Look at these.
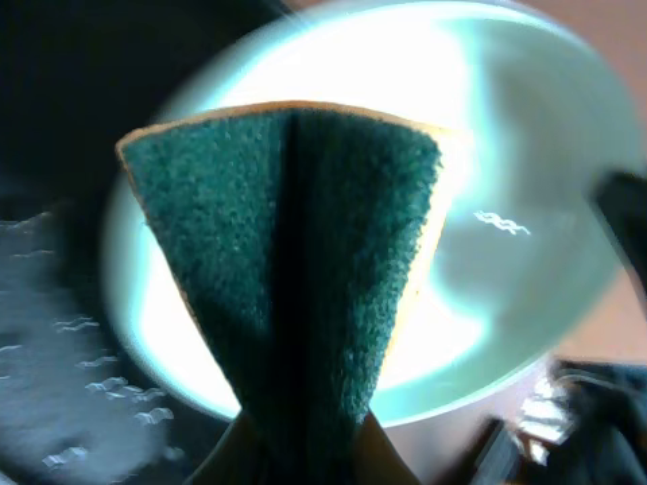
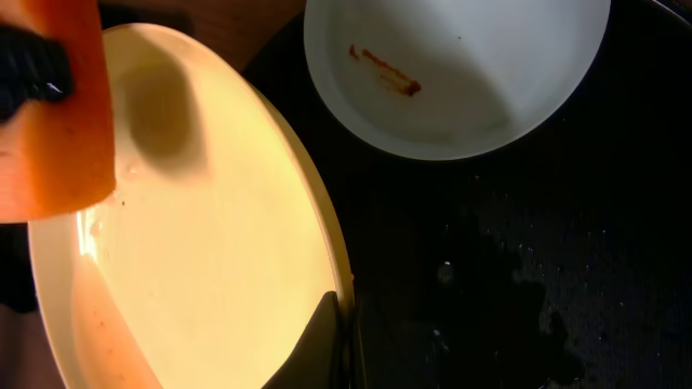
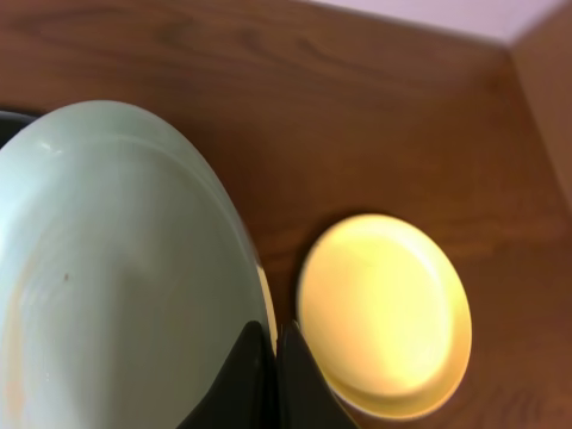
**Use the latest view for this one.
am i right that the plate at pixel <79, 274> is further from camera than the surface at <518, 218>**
no

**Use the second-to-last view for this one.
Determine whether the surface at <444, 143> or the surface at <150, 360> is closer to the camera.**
the surface at <150, 360>

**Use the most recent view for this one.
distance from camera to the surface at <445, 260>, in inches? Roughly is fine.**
roughly 17 in

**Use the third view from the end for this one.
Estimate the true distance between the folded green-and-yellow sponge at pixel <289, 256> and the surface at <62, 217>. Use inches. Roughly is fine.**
roughly 8 in

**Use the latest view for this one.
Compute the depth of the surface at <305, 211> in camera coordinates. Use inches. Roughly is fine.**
roughly 16 in

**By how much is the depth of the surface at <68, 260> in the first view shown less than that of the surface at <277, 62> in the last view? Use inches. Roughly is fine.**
9 in

